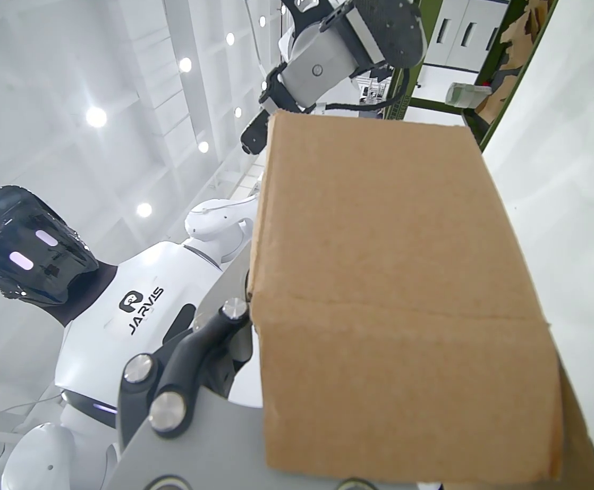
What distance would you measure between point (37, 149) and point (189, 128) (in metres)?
2.368

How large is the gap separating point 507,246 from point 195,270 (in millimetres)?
410

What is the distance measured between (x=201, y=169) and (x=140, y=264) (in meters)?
5.020

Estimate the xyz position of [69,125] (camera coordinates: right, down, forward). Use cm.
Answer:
(-297.6, -156.2, 284.1)

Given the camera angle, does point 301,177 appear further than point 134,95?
No

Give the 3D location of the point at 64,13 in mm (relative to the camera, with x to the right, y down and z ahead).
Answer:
(-2767, -2783, 2380)

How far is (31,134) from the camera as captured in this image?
2496mm

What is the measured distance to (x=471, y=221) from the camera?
0.246ft

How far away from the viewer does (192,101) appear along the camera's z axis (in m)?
4.306

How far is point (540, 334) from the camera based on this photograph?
57 mm

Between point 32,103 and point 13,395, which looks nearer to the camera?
point 32,103

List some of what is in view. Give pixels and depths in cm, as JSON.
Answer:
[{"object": "carton", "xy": [383, 286], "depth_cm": 6.3}]

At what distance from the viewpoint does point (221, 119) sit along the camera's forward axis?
15.851 feet

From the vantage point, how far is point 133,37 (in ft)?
10.202

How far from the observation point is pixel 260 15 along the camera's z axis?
4931mm

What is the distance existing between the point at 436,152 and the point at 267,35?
23.109 ft

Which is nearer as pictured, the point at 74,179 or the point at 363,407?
the point at 363,407

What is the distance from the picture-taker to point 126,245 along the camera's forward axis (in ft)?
13.130
